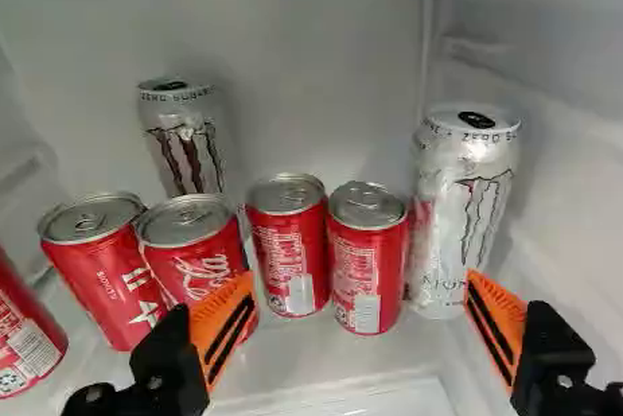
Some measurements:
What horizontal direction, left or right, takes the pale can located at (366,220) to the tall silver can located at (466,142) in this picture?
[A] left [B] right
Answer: B
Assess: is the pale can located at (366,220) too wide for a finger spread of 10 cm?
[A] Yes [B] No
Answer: B
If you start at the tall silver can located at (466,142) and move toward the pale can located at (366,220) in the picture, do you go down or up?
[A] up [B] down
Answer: B
